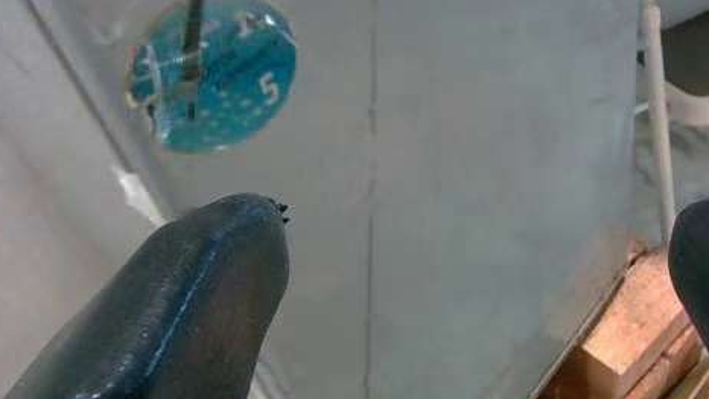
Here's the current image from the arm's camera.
need width of the round blue sticker
I need it in m.
It's about 0.076 m across.
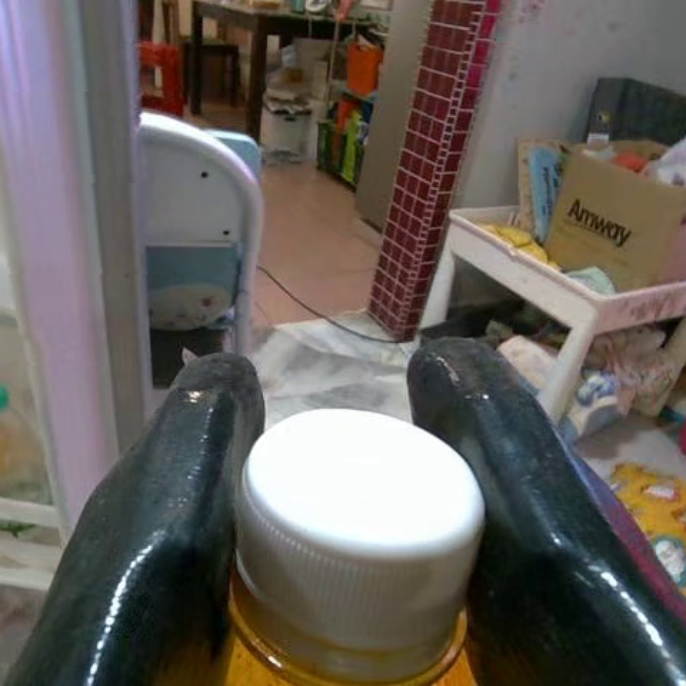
need width of the white cap
I need it in m.
It's about 0.027 m across.
